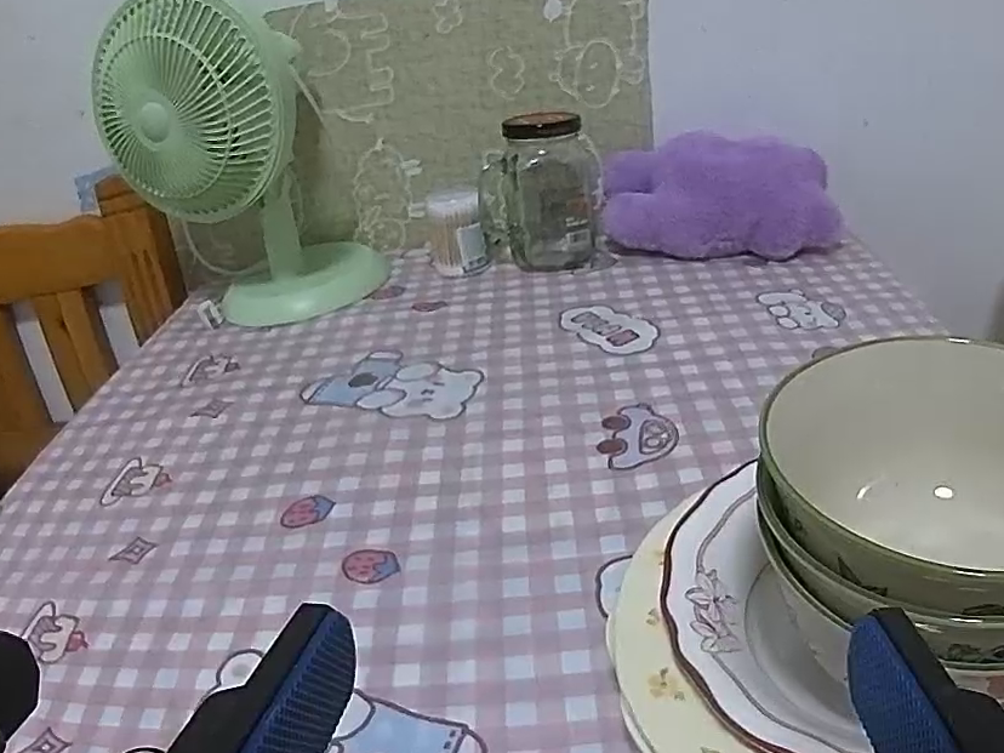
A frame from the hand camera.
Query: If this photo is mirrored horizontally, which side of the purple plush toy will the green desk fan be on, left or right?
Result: right
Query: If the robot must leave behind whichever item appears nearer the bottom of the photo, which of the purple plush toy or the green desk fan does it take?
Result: the green desk fan
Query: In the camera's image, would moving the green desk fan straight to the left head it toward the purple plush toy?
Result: no
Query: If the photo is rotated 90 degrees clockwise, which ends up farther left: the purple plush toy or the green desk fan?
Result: the purple plush toy
